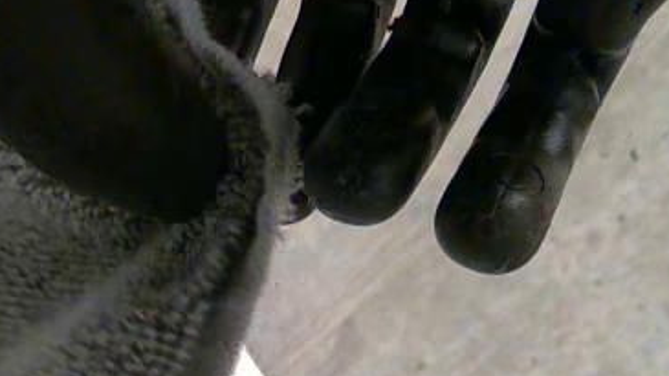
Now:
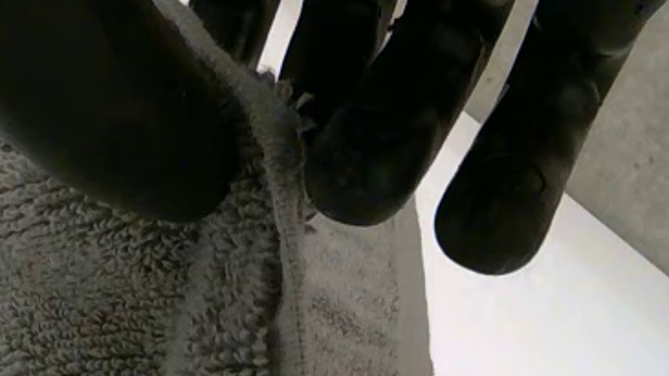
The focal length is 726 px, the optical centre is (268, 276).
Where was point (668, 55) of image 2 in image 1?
[392, 350]
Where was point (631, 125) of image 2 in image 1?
out of view
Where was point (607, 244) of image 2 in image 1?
out of view
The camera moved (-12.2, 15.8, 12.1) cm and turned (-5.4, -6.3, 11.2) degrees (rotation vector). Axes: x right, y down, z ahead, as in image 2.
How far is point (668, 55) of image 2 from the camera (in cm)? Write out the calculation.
In image 1: (392, 350)
Lens distortion: small
Corrected for the turn = (392, 350) rotated by (5.4, 6.3, -11.2) degrees = (481, 249)
Shift in y = 249 − 55 = 194 px
Pixels from centre = 249 − 276 = -27 px
Depth = (focal length × move down − pixels from centre × move ahead) / shift = (726 × 15.8 − (-27) × 12.1) / 194 = (11470.8 − (-326.7)) / 194 = 11797.5 / 194 = 60.8 cm
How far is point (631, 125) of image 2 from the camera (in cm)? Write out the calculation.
In image 1: out of view, so can't triangulate
Estimated depth ≈ 62.3 cm
